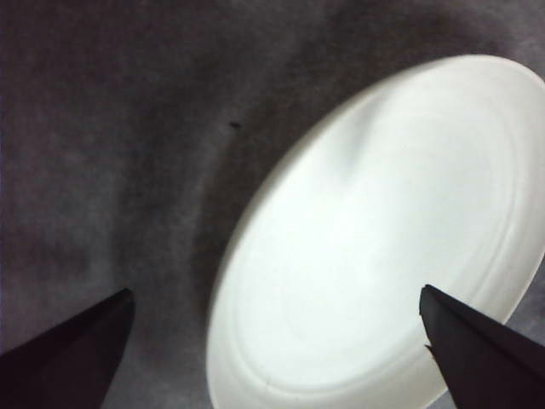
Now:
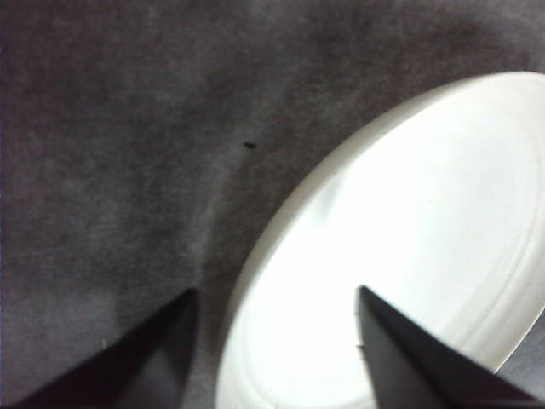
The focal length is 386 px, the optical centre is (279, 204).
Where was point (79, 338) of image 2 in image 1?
[80, 305]
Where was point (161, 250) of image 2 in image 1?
[155, 223]
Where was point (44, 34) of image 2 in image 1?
[49, 20]
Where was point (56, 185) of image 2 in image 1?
[59, 157]
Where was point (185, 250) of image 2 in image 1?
[177, 223]
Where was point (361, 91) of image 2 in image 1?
[337, 76]
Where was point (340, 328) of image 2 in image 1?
[327, 306]
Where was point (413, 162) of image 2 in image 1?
[390, 144]
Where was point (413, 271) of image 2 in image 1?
[396, 252]
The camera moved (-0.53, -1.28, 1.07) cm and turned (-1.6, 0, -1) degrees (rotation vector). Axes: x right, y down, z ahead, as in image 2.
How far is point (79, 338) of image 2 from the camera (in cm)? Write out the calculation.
In image 1: (80, 305)
Lens distortion: small
Corrected for the turn = (80, 305) rotated by (1.6, 0, 1) degrees = (80, 290)
Parallax in y = 290 - 338 = -48 px
Pixels from centre = 290 - 204 = 86 px
Depth = (focal length * move down - pixels from centre * move ahead) / parallax = (386 * (-1.28) - 86 * 1.07) / (-48) = (-494.08 - 92.02) / (-48) = -586.1 / (-48) = 12.2 cm
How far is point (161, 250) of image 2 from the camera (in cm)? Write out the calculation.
In image 1: (155, 223)
Lens distortion: small
Corrected for the turn = (155, 223) rotated by (1.6, 0, 1) degrees = (155, 210)
Parallax in y = 210 - 250 = -40 px
Pixels from centre = 210 - 204 = 6 px
Depth = (focal length * move down - pixels from centre * move ahead) / parallax = (386 * (-1.28) - 6 * 1.07) / (-40) = (-494.08 - 6.42) / (-40) = -500.5 / (-40) = 12.5 cm
